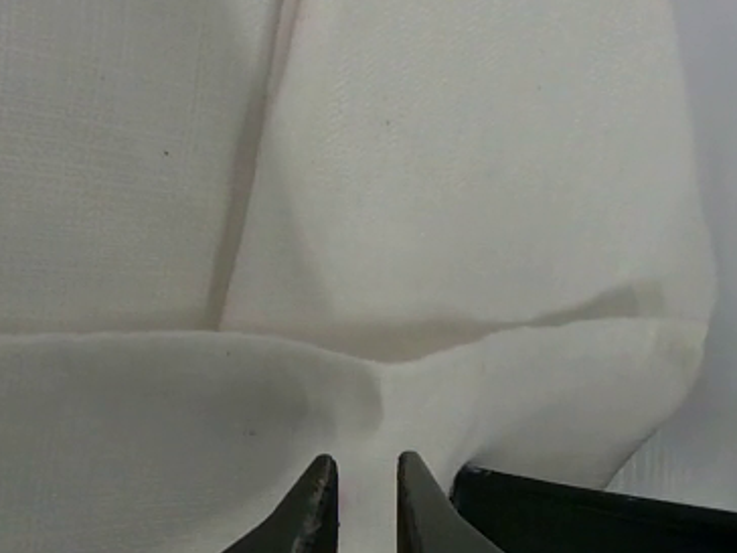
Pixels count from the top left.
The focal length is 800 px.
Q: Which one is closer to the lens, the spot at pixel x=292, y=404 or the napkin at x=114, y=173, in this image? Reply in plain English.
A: The spot at pixel x=292, y=404 and the napkin at x=114, y=173 differ in depth, and the closer of them is the napkin at x=114, y=173.
